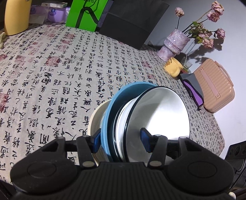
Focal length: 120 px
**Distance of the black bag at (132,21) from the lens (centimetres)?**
49.4 centimetres or so.

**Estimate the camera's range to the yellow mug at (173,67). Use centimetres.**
58.3 centimetres, roughly.

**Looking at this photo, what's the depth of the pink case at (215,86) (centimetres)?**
It's roughly 52.9 centimetres from the lens.

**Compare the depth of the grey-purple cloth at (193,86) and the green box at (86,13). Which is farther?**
It's the grey-purple cloth.

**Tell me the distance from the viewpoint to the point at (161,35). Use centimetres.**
About 135.7 centimetres.

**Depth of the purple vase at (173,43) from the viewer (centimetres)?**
61.2 centimetres or so.

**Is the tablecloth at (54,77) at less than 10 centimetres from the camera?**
nope

